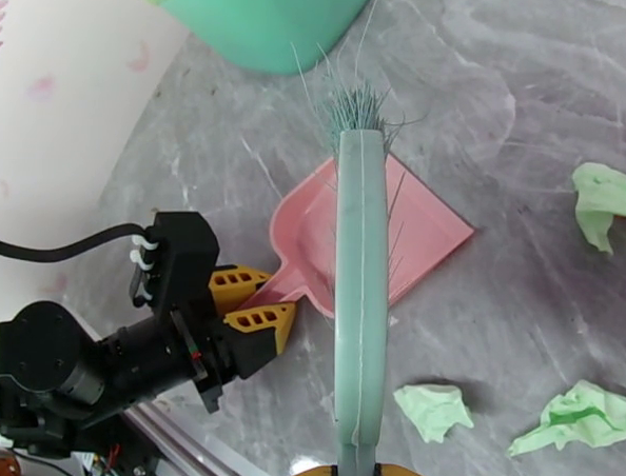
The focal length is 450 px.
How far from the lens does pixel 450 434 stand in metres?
0.28

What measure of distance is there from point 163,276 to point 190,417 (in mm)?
213

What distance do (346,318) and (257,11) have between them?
401 millimetres

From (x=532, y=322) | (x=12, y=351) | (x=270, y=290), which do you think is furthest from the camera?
(x=270, y=290)

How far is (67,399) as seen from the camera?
0.746 feet

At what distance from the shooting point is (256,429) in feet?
1.19

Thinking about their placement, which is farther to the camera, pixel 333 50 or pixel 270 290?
pixel 333 50

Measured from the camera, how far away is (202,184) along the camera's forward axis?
0.51m

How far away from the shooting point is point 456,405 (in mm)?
268

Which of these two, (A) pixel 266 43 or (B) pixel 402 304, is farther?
(A) pixel 266 43

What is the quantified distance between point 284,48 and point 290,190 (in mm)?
157

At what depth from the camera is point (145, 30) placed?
68.8cm

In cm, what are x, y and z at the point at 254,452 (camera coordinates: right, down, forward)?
(-5.4, 18.5, 35.5)

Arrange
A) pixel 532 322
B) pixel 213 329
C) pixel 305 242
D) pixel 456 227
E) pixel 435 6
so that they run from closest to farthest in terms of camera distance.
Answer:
pixel 532 322 → pixel 213 329 → pixel 456 227 → pixel 305 242 → pixel 435 6

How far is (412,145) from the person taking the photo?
37.8 centimetres

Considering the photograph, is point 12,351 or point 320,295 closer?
point 12,351

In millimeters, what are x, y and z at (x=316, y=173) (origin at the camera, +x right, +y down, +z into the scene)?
(3, -58, 402)

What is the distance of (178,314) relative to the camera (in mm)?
313

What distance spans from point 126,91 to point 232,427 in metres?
0.59

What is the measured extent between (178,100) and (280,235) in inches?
13.46

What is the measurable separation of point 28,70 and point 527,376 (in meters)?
0.75

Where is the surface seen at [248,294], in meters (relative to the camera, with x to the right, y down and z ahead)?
(-0.053, 0.045, 0.358)

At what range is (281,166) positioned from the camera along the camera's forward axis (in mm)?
450
